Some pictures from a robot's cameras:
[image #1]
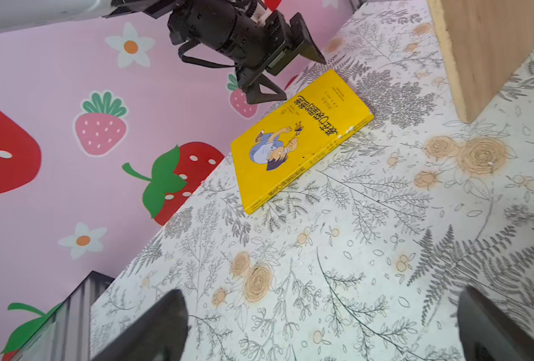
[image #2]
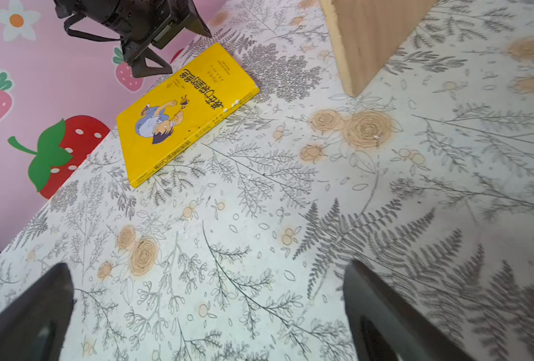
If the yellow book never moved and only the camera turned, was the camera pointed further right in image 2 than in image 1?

yes

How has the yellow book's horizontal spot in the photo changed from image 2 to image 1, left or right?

right

